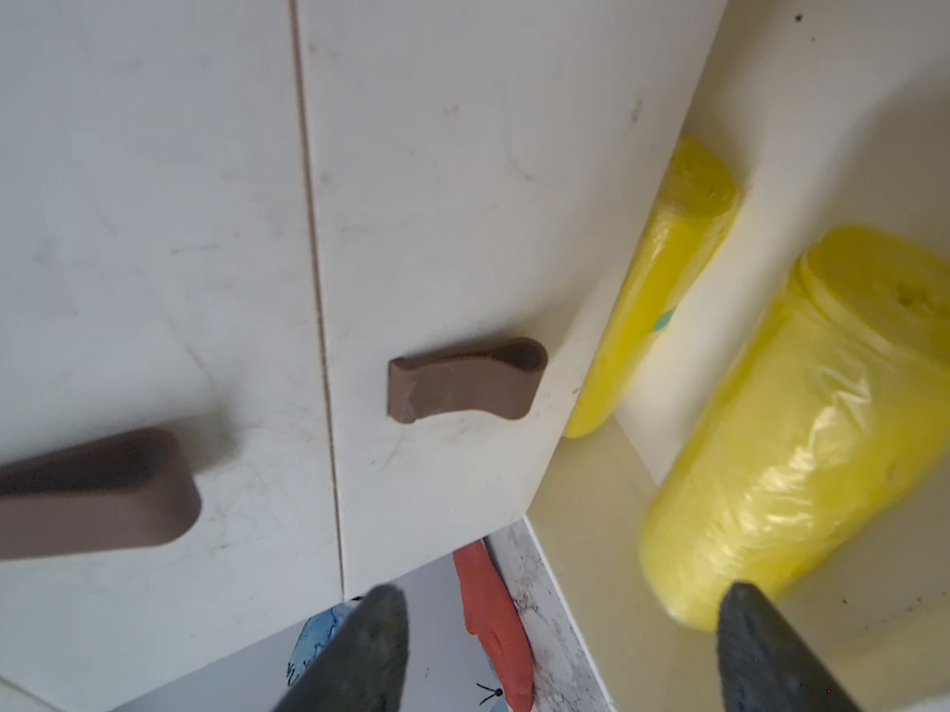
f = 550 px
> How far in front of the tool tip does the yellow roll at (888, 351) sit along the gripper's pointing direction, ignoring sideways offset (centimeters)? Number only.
3.9
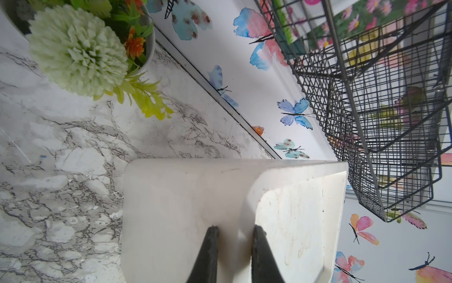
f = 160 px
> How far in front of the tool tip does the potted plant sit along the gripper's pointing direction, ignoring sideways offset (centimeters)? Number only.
8.4
